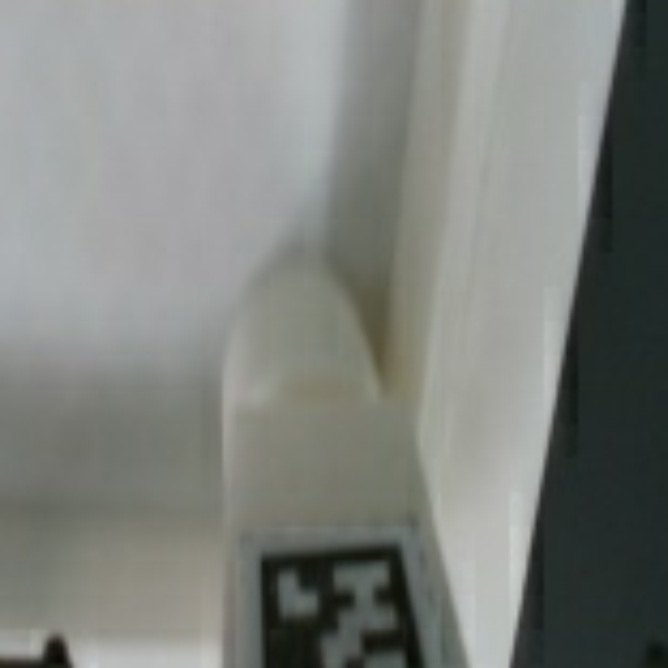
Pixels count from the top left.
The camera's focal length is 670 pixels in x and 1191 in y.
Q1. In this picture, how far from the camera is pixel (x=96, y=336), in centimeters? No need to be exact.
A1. Approximately 13 centimeters.

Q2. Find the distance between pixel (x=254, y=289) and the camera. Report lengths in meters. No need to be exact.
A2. It's 0.13 meters away.

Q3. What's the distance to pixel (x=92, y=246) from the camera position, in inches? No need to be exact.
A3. Close to 5 inches.

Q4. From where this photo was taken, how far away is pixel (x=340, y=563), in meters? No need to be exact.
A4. It's about 0.09 meters away.

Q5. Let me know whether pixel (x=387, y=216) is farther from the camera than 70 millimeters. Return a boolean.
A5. true

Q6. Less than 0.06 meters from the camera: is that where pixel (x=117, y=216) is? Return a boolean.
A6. false

